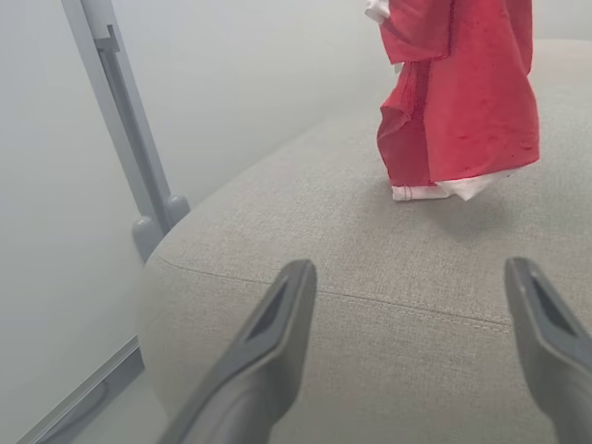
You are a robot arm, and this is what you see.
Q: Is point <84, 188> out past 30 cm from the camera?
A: Yes.
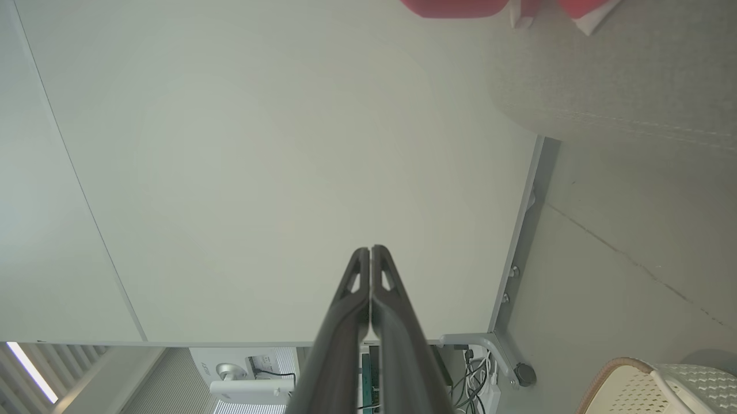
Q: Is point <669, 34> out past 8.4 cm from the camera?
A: Yes.
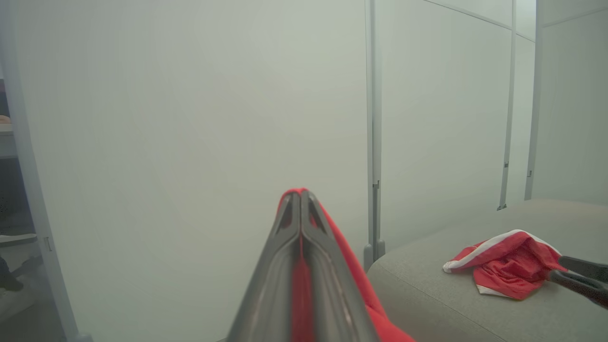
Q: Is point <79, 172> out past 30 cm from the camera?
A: Yes.
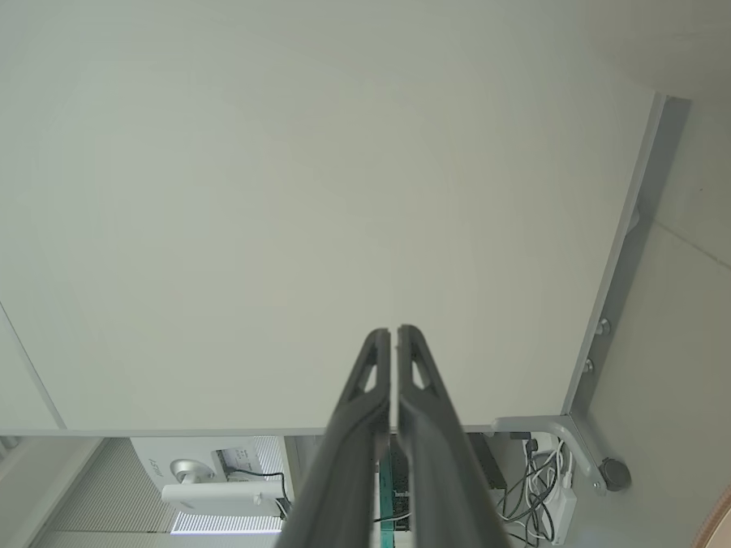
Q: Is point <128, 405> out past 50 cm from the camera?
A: Yes.
